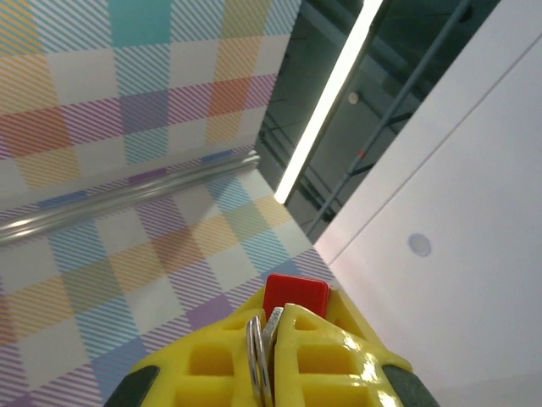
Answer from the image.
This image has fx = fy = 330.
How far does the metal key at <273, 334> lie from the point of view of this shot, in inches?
~3.0 inches
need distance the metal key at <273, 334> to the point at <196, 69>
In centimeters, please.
~58.1 centimeters
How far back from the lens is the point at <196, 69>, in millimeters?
~578 millimeters
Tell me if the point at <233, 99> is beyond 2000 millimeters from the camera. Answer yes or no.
no
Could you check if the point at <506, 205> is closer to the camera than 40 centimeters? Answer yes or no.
no
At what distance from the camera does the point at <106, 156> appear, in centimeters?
~62.2 centimeters
